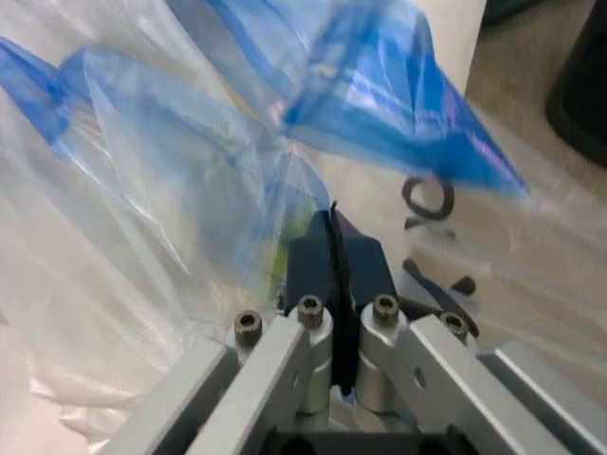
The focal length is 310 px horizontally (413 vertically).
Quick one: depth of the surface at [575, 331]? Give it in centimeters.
48.6 cm.
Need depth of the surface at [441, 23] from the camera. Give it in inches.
17.7 in.
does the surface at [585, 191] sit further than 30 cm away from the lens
Yes.
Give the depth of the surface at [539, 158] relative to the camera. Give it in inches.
24.5 in.
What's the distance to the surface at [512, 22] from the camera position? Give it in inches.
30.4 in.
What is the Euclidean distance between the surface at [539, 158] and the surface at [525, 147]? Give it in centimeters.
3.0 cm.
